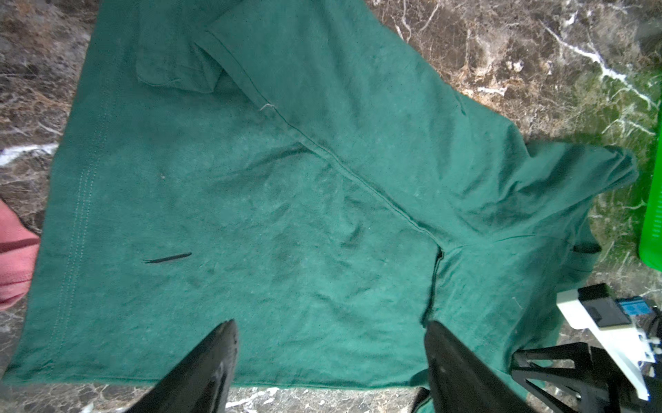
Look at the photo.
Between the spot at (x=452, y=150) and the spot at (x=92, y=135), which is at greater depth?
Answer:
spot at (x=452, y=150)
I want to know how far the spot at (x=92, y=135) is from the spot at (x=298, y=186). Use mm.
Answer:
153
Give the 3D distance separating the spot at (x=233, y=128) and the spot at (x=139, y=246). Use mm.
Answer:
114
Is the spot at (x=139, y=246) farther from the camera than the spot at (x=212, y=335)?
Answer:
yes
